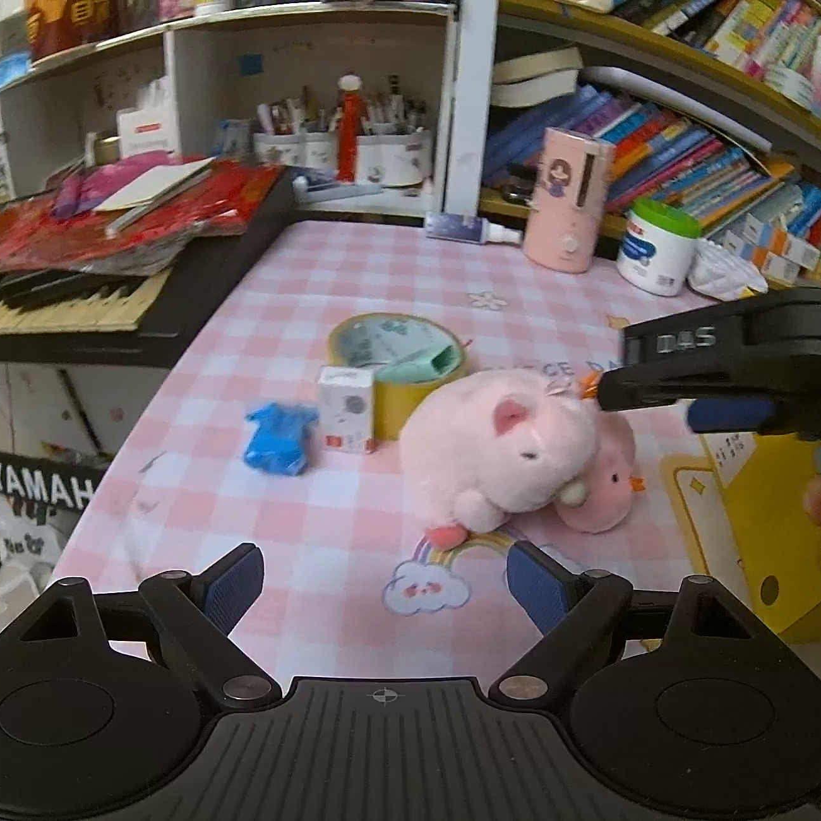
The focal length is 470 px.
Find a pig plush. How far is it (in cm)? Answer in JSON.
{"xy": [499, 443], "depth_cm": 18.4}
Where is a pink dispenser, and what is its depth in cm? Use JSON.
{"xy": [573, 175], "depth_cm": 41.8}
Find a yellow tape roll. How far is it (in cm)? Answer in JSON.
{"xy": [365, 340], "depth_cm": 32.8}
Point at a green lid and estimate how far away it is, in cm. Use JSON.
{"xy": [667, 218], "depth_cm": 42.7}
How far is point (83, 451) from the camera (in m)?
1.045
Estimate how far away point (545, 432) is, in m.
0.178
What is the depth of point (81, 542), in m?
0.224
